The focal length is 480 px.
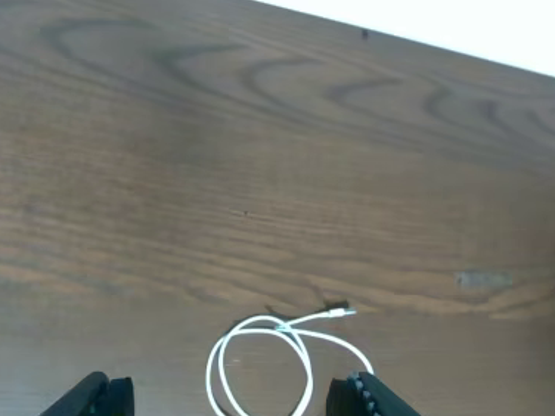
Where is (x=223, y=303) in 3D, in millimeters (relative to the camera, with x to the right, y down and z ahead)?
(-51, 90, 447)

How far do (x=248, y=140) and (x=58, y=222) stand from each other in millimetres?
209

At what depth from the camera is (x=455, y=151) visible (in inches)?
24.36

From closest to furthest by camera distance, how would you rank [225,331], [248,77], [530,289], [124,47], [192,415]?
1. [192,415]
2. [225,331]
3. [124,47]
4. [248,77]
5. [530,289]

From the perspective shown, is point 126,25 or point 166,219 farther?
point 126,25

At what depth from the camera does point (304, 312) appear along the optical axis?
18.78 inches

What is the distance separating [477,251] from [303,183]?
230mm

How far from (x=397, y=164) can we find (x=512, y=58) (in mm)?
263

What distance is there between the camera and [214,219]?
1.538 feet

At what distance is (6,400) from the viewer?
35.5 centimetres

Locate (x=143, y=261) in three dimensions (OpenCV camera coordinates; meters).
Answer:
(-0.123, 0.049, 0.430)

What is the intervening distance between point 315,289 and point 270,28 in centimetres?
30.4

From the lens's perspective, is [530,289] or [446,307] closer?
[446,307]

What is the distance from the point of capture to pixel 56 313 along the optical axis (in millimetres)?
388

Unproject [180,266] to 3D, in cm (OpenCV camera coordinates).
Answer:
(-9.1, 5.5, 44.2)

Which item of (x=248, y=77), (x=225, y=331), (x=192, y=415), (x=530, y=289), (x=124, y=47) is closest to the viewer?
(x=192, y=415)

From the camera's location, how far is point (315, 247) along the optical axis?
503 mm

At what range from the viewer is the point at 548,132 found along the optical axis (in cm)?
69.7

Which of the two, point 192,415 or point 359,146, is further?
point 359,146

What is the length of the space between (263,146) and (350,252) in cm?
14.6

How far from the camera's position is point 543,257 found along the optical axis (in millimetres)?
624

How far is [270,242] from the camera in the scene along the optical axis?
485mm

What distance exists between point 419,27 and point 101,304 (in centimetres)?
50.5
